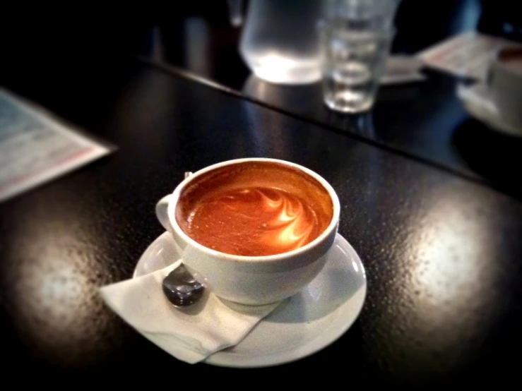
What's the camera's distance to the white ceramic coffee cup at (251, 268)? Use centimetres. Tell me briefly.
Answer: Roughly 46.3 centimeters.
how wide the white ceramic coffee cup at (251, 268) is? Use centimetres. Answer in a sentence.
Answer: I'd estimate 10.6 centimeters.
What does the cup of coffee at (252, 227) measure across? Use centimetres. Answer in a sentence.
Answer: I'd say 11.2 centimeters.
